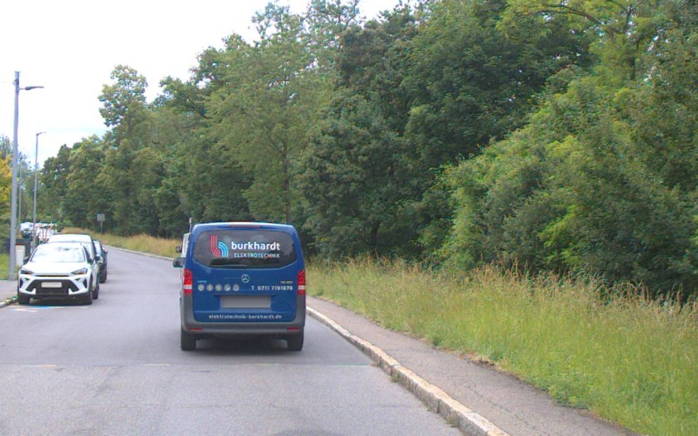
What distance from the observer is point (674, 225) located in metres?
17.2

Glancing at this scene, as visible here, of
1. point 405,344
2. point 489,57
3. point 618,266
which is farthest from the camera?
point 489,57

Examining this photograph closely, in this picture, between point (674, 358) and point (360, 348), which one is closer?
point (674, 358)

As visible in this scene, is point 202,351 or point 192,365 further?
point 202,351

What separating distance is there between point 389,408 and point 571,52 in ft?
98.8

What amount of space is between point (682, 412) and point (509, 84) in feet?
93.1

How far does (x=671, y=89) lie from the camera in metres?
19.1

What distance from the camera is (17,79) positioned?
128 ft

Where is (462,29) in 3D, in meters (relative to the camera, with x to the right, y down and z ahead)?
(4.13, -6.49, 37.84)

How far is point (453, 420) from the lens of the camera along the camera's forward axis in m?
9.60

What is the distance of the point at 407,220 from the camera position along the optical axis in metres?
41.2

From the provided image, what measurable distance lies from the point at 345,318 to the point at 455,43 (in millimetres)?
19122

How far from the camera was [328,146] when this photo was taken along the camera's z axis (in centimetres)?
4087

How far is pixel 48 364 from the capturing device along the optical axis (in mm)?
13187

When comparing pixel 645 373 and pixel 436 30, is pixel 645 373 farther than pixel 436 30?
No

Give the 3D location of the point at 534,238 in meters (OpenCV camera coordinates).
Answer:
(3.85, 0.42, 21.63)

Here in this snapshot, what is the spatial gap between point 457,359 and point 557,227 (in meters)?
7.68

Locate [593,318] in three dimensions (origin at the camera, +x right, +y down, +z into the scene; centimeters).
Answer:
(330, 129, 1404)

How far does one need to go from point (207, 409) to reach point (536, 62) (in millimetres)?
29362

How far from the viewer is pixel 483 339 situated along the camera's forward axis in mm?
16675

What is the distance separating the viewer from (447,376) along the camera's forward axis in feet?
38.9

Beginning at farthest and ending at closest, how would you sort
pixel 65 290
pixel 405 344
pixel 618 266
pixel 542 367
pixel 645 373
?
pixel 65 290
pixel 618 266
pixel 405 344
pixel 542 367
pixel 645 373

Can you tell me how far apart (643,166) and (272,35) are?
40743mm
